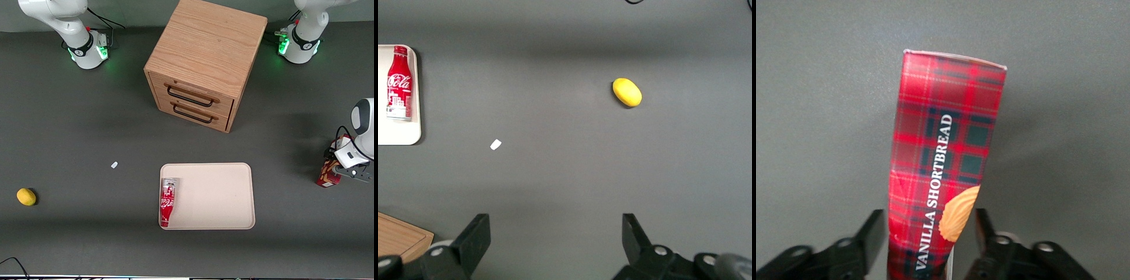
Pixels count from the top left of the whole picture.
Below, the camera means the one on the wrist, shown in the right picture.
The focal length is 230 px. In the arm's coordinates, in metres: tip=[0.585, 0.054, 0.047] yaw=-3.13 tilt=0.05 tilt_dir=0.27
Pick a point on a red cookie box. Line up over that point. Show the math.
Red cookie box: at (944, 169)
Going straight down, the gripper lands at: (927, 215)
Gap right in the image: about 0.016 m
Gap up in the image: about 0.053 m
Image right, in the arm's axes = (cos(yaw), sin(yaw)) = (cos(-3.13), sin(-3.13)) = (-1.000, -0.012)
Image up, in the arm's axes = (-sin(yaw), cos(yaw)) = (0.012, -1.000)
Move = gap right * image right + gap up * image up = 0.016 * (-1.000, -0.012) + 0.053 * (0.012, -1.000) = (-0.015, -0.053) m
Target = tip + move = (0.585, 0.054) + (-0.015, -0.053) = (0.570, 0.001) m
Length of the move = sqrt((-0.015)^2 + (-0.053)^2) = 0.055 m
Lined up before the move (within 0.02 m)? 0.055 >= 0.02, so no
